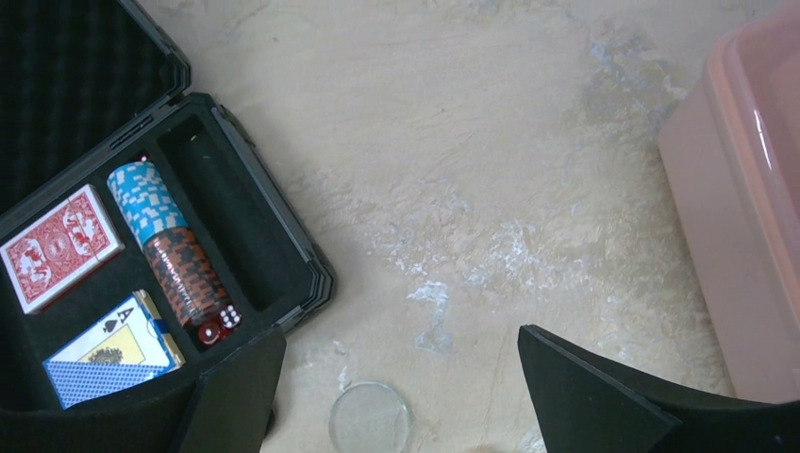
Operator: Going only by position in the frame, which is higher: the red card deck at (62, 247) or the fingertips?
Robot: The red card deck at (62, 247).
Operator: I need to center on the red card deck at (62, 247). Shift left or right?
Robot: Left.
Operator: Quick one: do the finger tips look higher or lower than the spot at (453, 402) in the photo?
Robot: Higher.
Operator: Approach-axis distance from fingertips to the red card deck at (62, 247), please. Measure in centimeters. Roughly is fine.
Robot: About 15cm.
